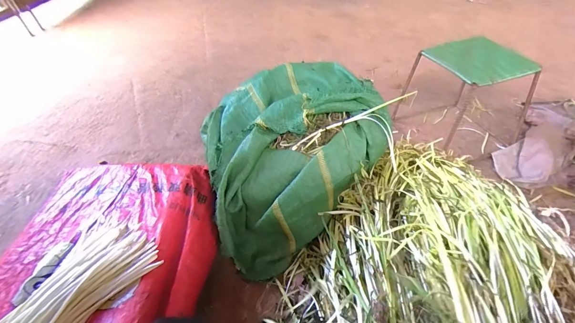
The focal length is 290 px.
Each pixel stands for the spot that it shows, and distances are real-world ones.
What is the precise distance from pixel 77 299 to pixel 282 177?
0.429m

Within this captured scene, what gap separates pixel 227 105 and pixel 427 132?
80.4 cm

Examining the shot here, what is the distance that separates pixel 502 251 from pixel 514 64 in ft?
2.032

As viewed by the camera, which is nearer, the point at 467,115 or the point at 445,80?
the point at 467,115

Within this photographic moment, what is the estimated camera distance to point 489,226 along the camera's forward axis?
0.516 m

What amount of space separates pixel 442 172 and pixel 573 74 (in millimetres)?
1271

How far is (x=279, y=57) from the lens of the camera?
5.543ft

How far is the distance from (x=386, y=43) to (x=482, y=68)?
100.7 cm

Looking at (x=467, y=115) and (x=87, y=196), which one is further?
(x=467, y=115)

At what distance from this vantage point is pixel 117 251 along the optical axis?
543 mm

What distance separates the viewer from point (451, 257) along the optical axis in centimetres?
46.1

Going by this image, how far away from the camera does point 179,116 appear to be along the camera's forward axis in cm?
129.8

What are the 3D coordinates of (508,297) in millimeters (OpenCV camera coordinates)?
(327, 201, 431)

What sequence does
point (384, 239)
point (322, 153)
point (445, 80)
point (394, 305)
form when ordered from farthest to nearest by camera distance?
1. point (445, 80)
2. point (322, 153)
3. point (384, 239)
4. point (394, 305)

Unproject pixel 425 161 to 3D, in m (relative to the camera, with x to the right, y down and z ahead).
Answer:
(0.325, 0.001, 0.689)

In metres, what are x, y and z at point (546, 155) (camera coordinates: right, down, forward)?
(0.797, -0.020, 0.897)

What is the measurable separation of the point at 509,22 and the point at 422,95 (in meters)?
1.290

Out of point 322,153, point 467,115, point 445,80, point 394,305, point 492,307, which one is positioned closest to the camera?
point 492,307

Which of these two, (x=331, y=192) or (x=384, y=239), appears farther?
(x=331, y=192)

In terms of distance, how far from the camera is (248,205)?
2.268ft

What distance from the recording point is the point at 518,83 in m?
1.227

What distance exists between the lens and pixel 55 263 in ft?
1.852

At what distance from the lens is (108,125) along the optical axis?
1314 millimetres
